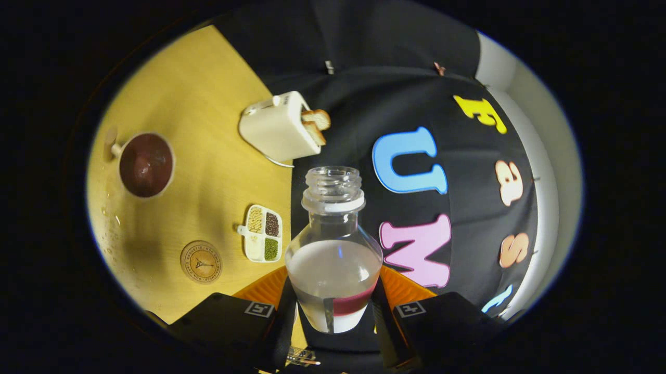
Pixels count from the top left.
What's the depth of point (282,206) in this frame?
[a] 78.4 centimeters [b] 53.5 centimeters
b

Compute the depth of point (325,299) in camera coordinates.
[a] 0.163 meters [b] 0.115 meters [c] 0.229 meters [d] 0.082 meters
d

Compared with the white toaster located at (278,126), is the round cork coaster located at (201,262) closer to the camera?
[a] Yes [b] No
a

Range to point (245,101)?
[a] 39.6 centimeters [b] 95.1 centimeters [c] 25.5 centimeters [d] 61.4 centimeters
a

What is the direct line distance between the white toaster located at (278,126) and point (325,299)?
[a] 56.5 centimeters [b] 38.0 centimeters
b

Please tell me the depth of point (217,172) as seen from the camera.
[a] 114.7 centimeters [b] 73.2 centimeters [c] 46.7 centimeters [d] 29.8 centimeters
d

